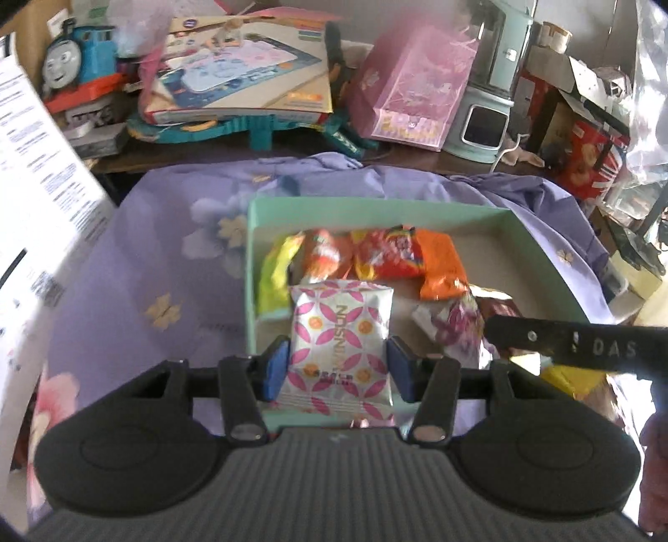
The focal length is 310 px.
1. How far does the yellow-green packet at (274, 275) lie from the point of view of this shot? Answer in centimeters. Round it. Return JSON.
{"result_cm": 30}
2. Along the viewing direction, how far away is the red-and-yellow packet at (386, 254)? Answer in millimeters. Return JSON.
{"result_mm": 349}
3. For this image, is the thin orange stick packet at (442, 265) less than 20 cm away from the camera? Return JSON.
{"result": false}
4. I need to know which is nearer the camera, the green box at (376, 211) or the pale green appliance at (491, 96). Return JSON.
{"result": "green box"}
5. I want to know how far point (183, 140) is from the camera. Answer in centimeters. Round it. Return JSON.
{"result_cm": 43}
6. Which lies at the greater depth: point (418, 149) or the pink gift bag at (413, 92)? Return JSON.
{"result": "point (418, 149)"}
